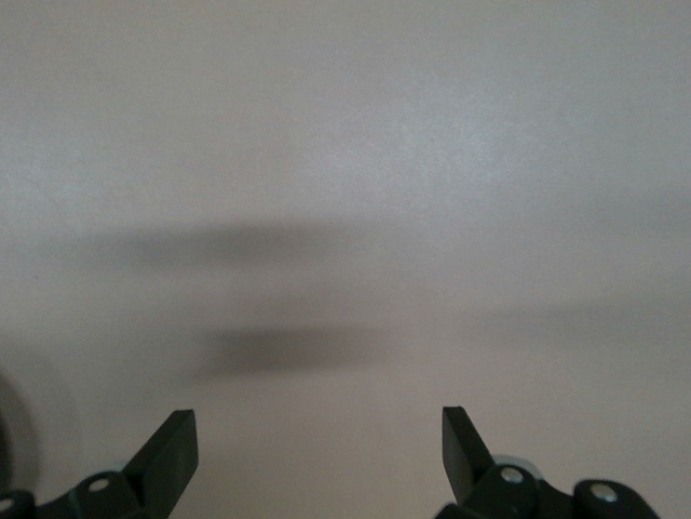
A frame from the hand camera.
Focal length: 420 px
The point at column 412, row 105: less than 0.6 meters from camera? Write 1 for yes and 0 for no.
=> 1
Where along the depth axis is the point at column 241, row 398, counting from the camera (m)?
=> Its depth is about 0.339 meters.
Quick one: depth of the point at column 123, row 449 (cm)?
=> Looks like 34.7 centimeters.
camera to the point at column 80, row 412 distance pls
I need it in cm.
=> Its depth is about 34.2 centimeters.
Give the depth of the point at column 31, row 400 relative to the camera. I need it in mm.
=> 341 millimeters or so.
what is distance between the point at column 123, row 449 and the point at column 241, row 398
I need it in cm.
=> It's about 11.2 centimeters.
